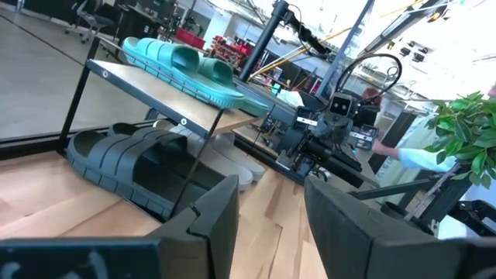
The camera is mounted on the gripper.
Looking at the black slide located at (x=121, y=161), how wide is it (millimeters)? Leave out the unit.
94

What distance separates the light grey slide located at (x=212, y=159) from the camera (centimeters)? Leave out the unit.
53.9

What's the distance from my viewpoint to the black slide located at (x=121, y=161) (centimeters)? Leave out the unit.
35.7

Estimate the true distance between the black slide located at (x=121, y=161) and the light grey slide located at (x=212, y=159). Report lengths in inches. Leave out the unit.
8.3

